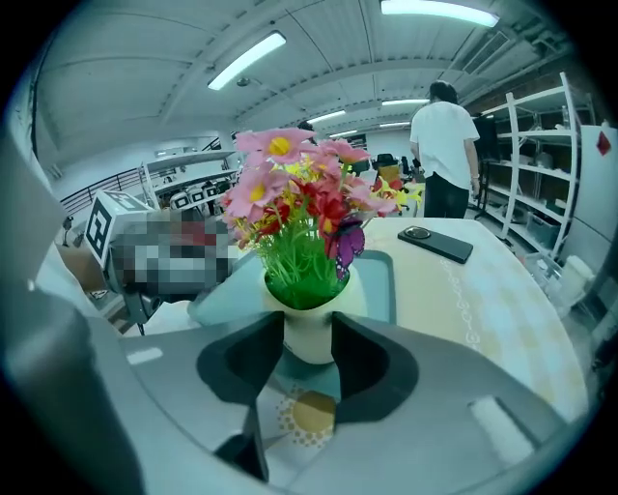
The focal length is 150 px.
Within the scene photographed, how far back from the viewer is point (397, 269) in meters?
0.238

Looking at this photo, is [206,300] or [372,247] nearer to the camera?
[206,300]

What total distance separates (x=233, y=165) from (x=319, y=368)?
13.294ft

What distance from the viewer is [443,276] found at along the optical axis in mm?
191

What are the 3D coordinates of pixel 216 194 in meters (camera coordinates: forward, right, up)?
(2.619, -1.896, 0.973)

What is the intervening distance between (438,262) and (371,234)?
181mm

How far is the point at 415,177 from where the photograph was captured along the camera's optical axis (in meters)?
1.315

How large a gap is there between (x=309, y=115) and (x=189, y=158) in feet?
12.759

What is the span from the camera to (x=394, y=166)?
8.067 ft

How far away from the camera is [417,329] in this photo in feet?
0.448

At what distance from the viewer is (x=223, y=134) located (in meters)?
2.842

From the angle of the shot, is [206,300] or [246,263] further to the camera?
[246,263]

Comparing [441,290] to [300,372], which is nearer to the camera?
[300,372]

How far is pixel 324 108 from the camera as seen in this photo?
3.522m

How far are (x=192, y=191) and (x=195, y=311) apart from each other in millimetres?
2886

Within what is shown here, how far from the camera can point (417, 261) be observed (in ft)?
0.790

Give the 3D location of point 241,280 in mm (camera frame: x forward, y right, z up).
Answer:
(294, -146, -83)
